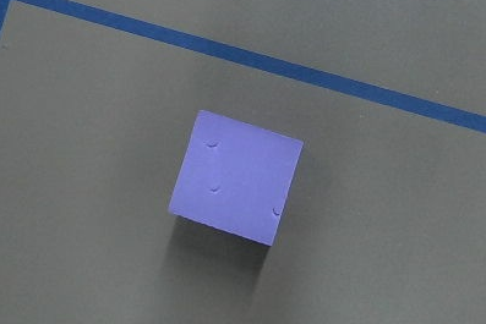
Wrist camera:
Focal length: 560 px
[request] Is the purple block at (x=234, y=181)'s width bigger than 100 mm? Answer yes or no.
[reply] no
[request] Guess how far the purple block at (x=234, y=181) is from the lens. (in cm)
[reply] Its depth is about 31.4 cm.
